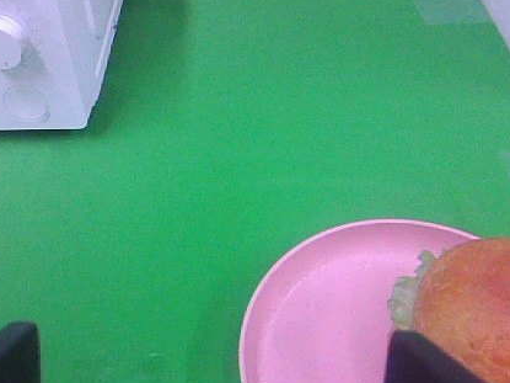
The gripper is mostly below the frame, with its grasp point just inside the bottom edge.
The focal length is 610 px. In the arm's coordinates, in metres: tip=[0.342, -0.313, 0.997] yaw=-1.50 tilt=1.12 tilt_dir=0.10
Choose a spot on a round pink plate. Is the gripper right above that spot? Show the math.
Round pink plate: at (316, 356)
Where the gripper would land: below the image
Offset right in the image ~ 0.050 m
Offset up in the image ~ 0.113 m
Image right, in the arm's axes = (cos(yaw), sin(yaw)) = (cos(-1.50), sin(-1.50)) = (0.071, -0.997)
Image up, in the arm's axes = (-sin(yaw), cos(yaw)) = (0.997, 0.071)
Move = offset right * image right + offset up * image up = 0.050 * (0.071, -0.997) + 0.113 * (0.997, 0.071) = (0.116, -0.042) m
New position = tip + move = (0.342, -0.313) + (0.116, -0.042) = (0.458, -0.355) m
Distance to move = sqrt(0.116**2 + (-0.042)**2) = 0.123 m
Lined up (within 0.02 m)? 0.123 >= 0.02, so no
